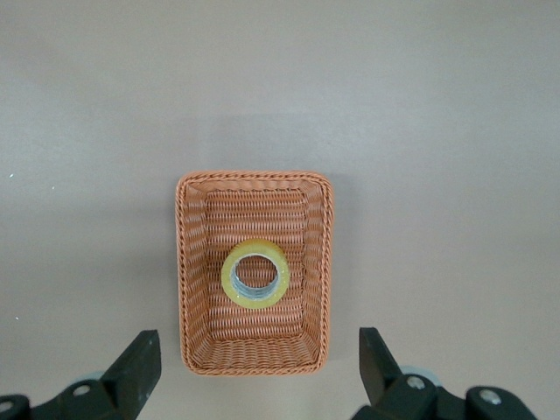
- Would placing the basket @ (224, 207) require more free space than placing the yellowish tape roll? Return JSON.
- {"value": "yes"}
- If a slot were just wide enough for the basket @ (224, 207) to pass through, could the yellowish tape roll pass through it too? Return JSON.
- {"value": "yes"}
